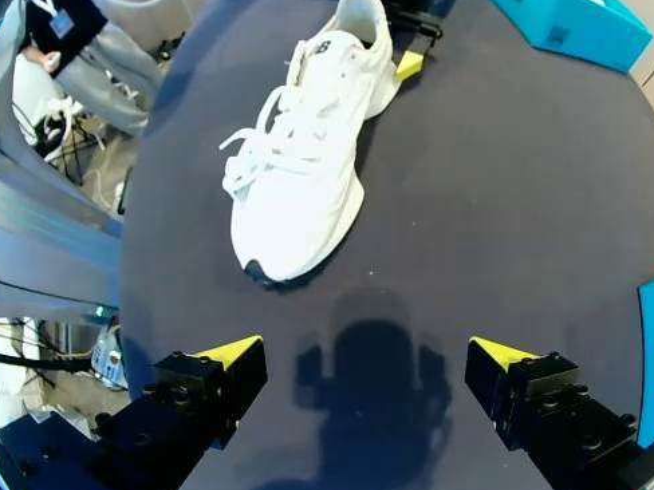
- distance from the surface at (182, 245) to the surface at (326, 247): 171 millimetres
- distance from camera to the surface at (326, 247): 224 millimetres
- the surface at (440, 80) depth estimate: 287 millimetres
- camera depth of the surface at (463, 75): 285 millimetres
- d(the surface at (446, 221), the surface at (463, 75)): 212 millimetres
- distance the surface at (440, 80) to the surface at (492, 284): 252 millimetres
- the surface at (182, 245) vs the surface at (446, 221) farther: The surface at (182, 245)
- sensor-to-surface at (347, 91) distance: 209 millimetres
